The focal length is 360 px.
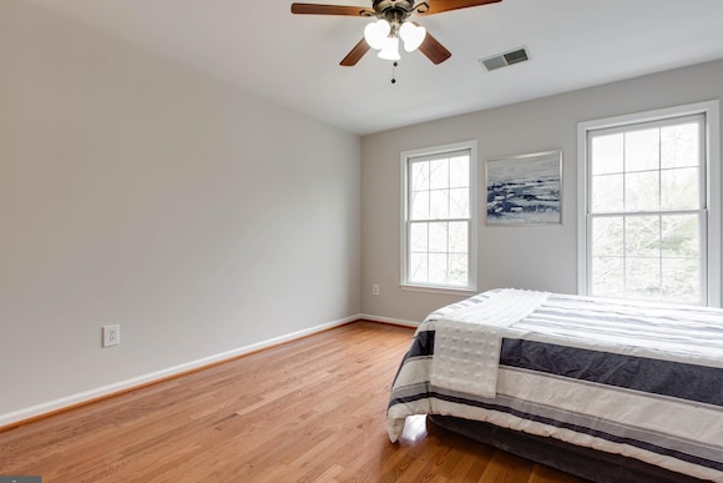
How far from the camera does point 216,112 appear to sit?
122 inches

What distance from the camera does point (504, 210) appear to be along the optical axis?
12.3 feet

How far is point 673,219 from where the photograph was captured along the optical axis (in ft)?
9.94

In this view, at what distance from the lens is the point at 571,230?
3.40 m

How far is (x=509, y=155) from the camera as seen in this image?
12.2 ft

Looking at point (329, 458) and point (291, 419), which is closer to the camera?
point (329, 458)

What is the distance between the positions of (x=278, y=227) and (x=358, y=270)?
4.88ft

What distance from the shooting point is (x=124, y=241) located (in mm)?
2522

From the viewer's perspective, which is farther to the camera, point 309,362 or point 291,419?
point 309,362

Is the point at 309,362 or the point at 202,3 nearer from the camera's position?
the point at 202,3

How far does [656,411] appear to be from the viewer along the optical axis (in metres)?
1.44

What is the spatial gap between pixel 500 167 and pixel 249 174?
101 inches

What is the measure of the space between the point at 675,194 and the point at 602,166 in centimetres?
58

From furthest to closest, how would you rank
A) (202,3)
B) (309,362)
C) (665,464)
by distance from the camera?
1. (309,362)
2. (202,3)
3. (665,464)

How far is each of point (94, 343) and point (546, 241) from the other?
152 inches

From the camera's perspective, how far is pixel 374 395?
8.17ft

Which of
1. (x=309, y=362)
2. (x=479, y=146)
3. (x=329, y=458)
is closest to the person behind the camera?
(x=329, y=458)

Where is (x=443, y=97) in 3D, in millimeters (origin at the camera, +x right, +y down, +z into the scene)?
(808, -1427, 3542)

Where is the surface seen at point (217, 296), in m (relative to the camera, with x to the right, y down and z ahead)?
(-1.28, 0.48, 3.13)

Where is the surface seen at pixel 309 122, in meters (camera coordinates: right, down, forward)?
(-0.60, -1.36, 4.06)

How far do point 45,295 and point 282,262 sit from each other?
1.94 meters

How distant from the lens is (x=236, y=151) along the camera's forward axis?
10.8 feet

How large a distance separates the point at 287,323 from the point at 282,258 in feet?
2.29
